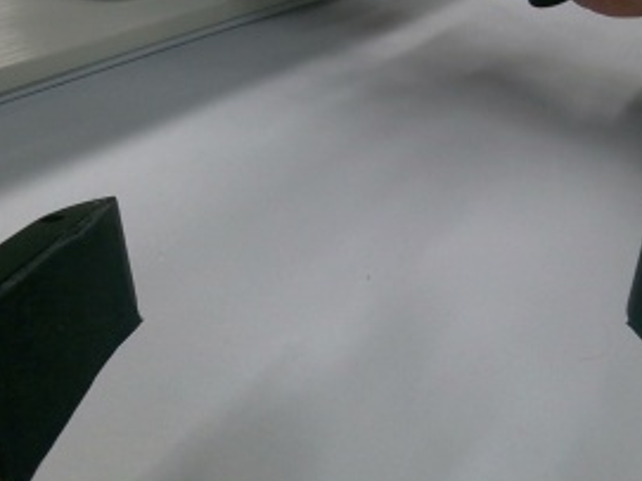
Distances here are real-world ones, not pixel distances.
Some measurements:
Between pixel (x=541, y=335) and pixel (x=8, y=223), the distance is 7.0 inches.
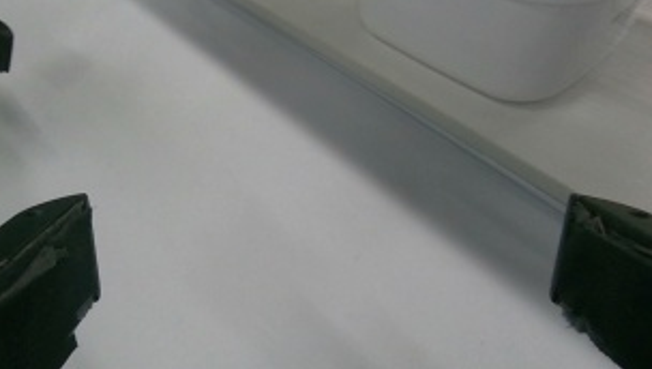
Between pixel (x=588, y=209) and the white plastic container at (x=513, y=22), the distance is 5.1 inches.
